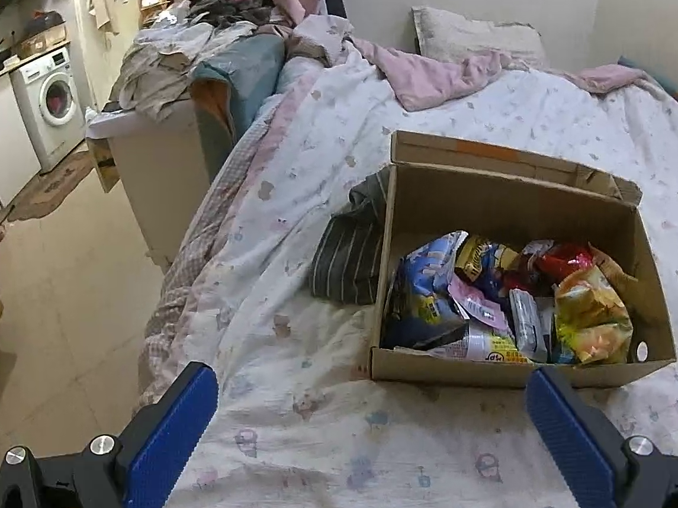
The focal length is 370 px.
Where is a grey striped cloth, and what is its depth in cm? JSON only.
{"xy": [350, 250], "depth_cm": 39.1}
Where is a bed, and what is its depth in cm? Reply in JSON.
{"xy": [369, 475], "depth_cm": 24.8}
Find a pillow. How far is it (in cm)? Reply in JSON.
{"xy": [478, 35], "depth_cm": 133.0}
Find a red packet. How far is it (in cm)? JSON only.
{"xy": [564, 258], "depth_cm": 33.8}
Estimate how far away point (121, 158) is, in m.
0.727
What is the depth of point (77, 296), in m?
0.997
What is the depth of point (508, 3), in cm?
132.2
